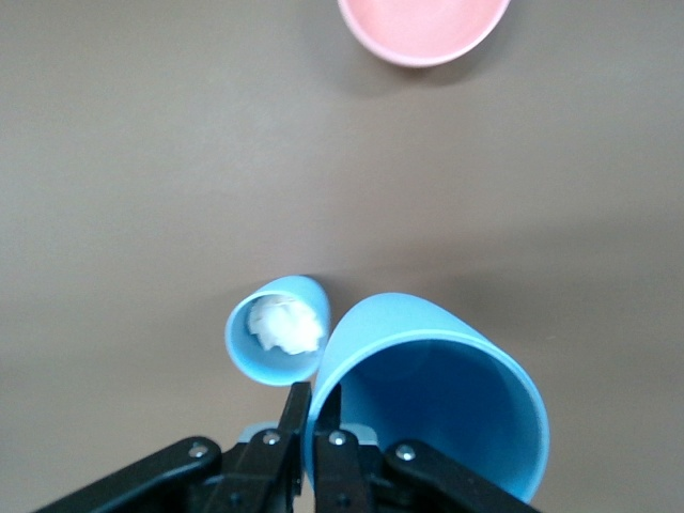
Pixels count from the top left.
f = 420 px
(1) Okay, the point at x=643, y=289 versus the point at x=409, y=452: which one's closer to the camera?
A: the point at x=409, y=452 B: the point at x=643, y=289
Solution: A: the point at x=409, y=452
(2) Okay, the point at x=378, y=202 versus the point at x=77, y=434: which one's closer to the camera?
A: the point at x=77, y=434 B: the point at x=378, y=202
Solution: B: the point at x=378, y=202
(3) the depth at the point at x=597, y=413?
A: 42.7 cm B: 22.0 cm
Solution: A: 42.7 cm
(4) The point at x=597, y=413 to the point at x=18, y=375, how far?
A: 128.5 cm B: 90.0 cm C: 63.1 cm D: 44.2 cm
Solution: C: 63.1 cm
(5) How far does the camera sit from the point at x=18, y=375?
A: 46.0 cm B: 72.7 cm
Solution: A: 46.0 cm
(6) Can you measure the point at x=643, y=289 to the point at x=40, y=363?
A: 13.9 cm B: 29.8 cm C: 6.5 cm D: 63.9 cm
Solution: D: 63.9 cm
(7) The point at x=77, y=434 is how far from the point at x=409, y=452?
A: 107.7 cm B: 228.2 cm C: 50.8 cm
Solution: C: 50.8 cm
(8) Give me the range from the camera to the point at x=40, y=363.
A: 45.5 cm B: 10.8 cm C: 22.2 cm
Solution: A: 45.5 cm
